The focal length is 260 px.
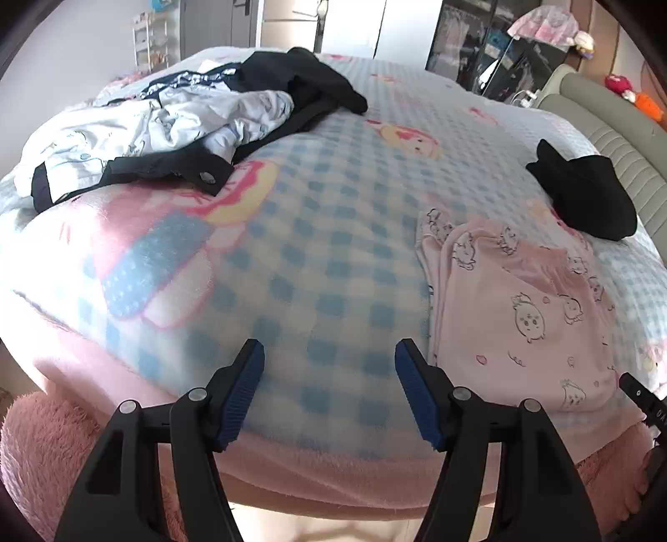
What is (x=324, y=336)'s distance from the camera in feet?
0.447

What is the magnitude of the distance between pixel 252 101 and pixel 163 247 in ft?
0.659

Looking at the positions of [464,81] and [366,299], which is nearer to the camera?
[366,299]

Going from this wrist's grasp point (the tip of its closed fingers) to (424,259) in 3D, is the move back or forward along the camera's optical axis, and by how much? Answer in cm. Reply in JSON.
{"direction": "forward", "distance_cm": 4.8}

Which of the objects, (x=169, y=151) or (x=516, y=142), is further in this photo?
(x=516, y=142)

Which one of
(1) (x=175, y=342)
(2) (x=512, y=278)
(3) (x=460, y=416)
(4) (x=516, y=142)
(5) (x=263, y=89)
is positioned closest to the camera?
(3) (x=460, y=416)

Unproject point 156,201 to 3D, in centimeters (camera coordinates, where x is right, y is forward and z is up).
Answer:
(-10.8, 13.2, 4.7)

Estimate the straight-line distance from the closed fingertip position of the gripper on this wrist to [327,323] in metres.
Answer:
0.013

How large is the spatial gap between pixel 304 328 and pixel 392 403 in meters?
0.062

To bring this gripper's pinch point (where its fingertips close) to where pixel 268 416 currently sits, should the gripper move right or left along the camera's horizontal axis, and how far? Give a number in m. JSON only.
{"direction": "left", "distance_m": 0.028}

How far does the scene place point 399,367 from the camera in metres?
0.108

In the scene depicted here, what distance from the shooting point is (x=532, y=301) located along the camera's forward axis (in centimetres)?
17.0

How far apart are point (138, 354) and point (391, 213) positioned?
0.689 feet

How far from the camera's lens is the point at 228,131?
208 millimetres

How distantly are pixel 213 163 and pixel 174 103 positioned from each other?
17.1cm

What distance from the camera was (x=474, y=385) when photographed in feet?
0.407

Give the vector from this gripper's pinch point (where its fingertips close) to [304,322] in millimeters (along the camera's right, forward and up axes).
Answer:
(-12, 7, 10)

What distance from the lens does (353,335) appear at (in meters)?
0.139

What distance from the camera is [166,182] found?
15.7 centimetres

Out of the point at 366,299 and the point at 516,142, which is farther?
the point at 516,142

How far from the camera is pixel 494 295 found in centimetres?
16.5

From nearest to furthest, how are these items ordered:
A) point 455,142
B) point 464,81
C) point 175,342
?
point 175,342 < point 455,142 < point 464,81

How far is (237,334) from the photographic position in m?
0.116

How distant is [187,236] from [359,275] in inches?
4.19

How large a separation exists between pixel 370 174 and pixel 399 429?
0.222 metres

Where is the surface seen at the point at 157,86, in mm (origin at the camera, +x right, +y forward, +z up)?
(-311, 293, 348)

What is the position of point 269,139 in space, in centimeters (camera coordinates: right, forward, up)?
(-6.7, 26.1, 15.9)
